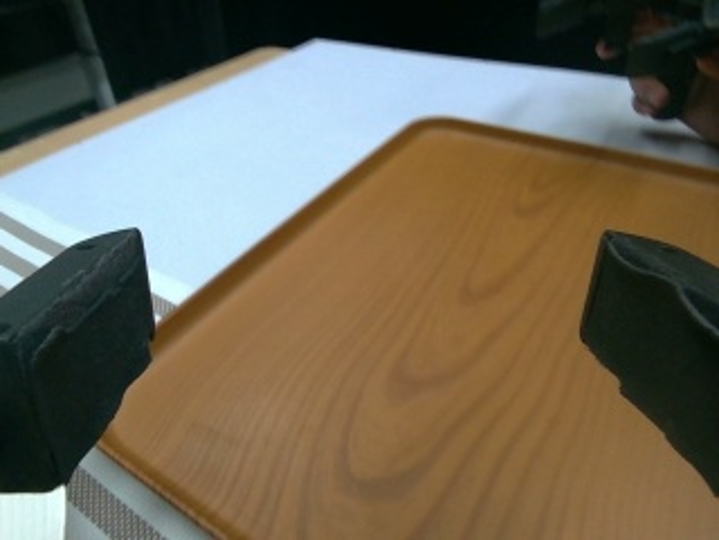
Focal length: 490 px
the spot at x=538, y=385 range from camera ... 229 millimetres
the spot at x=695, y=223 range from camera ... 333 millimetres
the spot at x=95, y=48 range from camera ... 1590 millimetres
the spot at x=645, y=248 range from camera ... 84 millimetres
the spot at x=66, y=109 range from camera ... 1608 millimetres
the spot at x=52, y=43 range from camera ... 1508 millimetres
